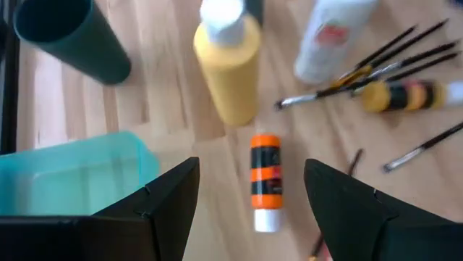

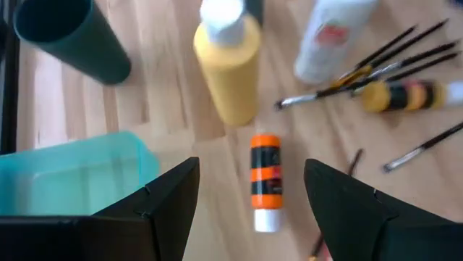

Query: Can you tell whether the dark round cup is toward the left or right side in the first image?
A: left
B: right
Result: A: left
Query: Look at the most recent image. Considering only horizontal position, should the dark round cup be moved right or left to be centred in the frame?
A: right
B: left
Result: A: right
